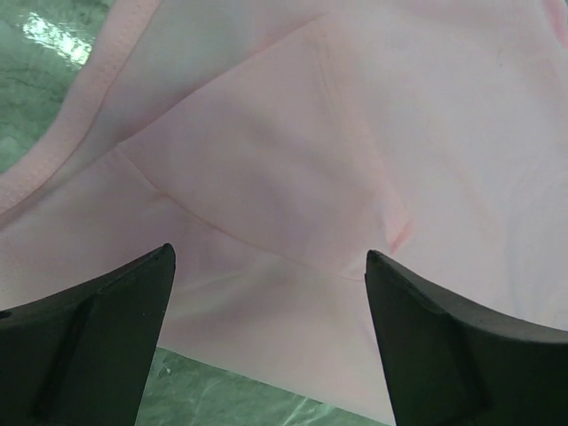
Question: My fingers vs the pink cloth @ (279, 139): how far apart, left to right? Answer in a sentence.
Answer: Taken left-right from the claw, the pink cloth @ (279, 139) is located 0.3 cm right.

